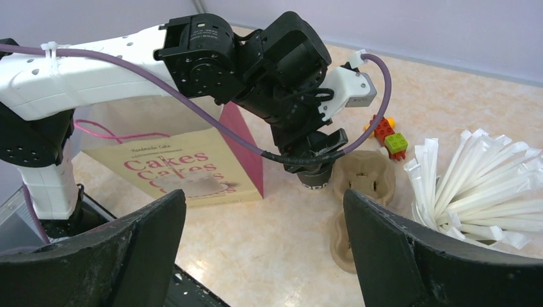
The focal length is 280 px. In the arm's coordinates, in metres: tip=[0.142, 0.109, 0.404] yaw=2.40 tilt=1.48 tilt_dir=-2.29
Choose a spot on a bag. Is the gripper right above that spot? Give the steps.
Bag: at (194, 161)
Spot straight below the gripper: (314, 298)
Offset right in the image: about -0.156 m
Offset up in the image: about 0.170 m
Image right, in the arm's axes = (cos(yaw), sin(yaw)) = (cos(2.40), sin(2.40)) = (-0.737, 0.675)
Image up, in the arm's axes = (-sin(yaw), cos(yaw)) = (-0.675, -0.737)
Move = offset right * image right + offset up * image up = -0.156 * (-0.737, 0.675) + 0.170 * (-0.675, -0.737) = (0.000, -0.231) m
Goal = tip + move = (0.142, 0.109) + (0.000, -0.231) = (0.142, -0.122) m
Length of the move = sqrt(0.000^2 + (-0.231)^2) = 0.231 m
Lined up (within 0.02 m)? 0.231 >= 0.02, so no
